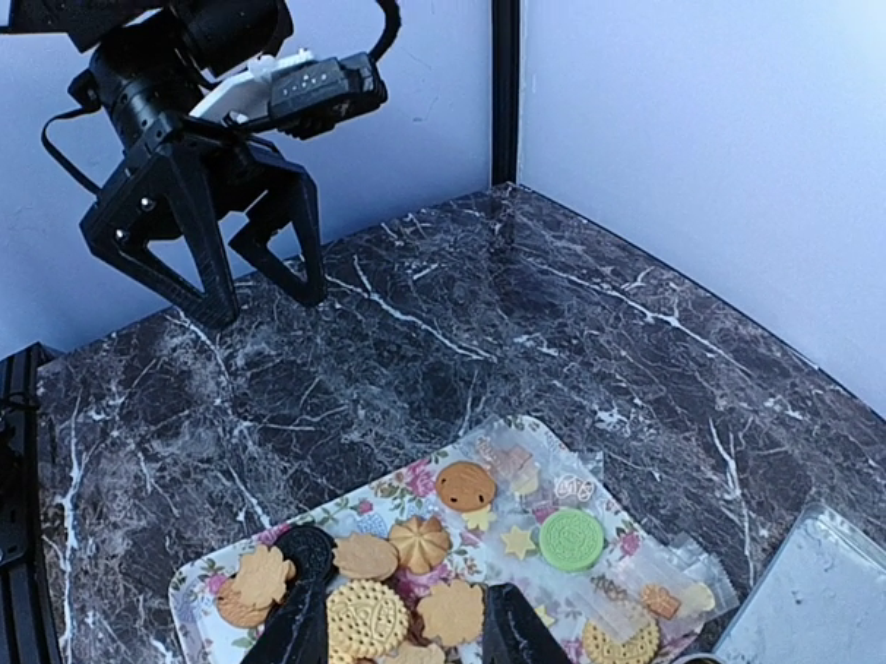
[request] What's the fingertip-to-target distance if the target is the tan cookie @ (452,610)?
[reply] Around 0.201 metres.
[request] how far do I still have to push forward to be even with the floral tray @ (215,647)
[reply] Around 0.096 metres.
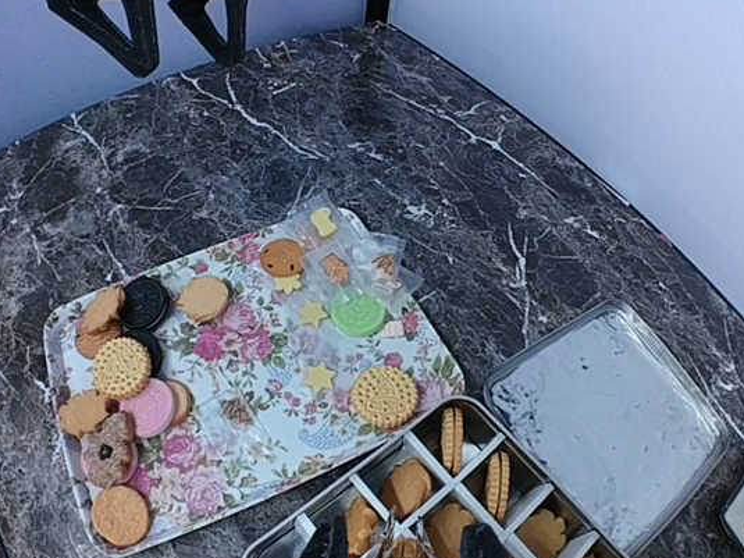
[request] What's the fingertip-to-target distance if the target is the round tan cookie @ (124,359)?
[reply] Around 0.290 metres.
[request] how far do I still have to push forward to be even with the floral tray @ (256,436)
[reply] Around 0.181 metres.
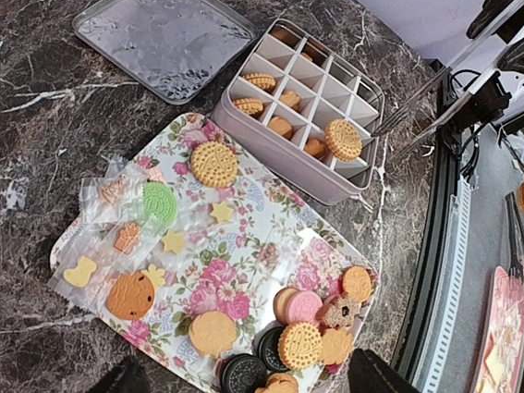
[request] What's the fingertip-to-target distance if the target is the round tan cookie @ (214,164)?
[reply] Around 0.239 metres.
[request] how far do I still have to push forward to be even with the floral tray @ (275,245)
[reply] Around 0.212 metres.
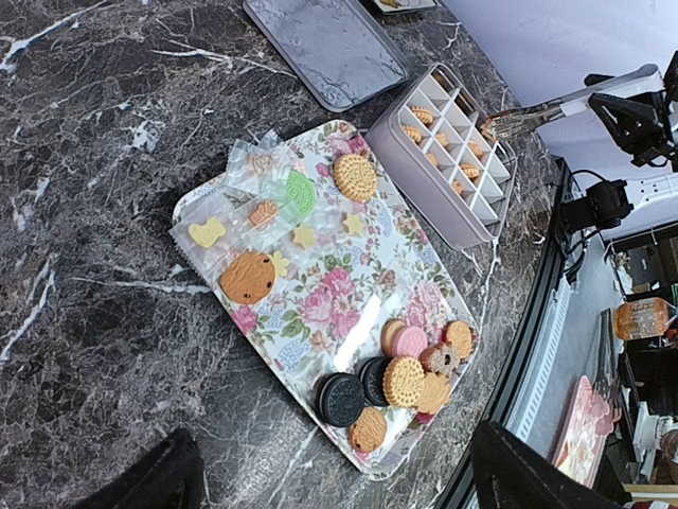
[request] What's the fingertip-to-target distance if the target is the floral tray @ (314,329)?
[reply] Around 0.204 metres.
